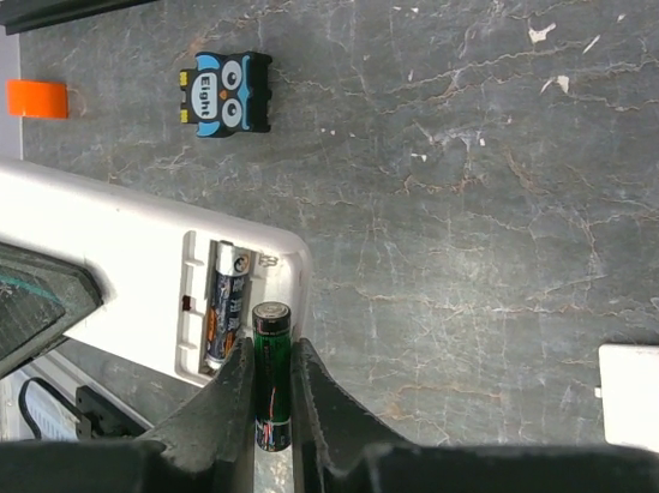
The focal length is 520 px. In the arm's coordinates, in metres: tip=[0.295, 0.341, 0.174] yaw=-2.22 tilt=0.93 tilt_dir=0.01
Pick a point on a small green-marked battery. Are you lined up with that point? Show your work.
Small green-marked battery: pixel (270, 314)
Spot straight below the gripper: (474, 271)
Gap right in the picture ≈ 0.010 m (as if seen from straight overhead; perspective puts the point's pixel left of the landing spot)
Gap up in the picture ≈ 0.014 m (as if seen from straight overhead; perspective puts the point's pixel below the landing spot)
Picture right, in the arm's axes = (cos(yaw), sin(yaw)) = (cos(-2.22), sin(-2.22)) = (-0.605, -0.797)
Picture up, in the arm's axes = (-sin(yaw), cos(yaw)) = (0.797, -0.605)
Move = gap right × picture right + gap up × picture up = 0.010 × (-0.605, -0.797) + 0.014 × (0.797, -0.605) = (0.005, -0.016) m
Target = tip + move = (0.295, 0.341) + (0.005, -0.016) = (0.300, 0.325) m
Length of the move = √(0.005² + (-0.016)²) = 0.017 m
Lined up (within 0.02 m)? 0.017 < 0.02, so yes
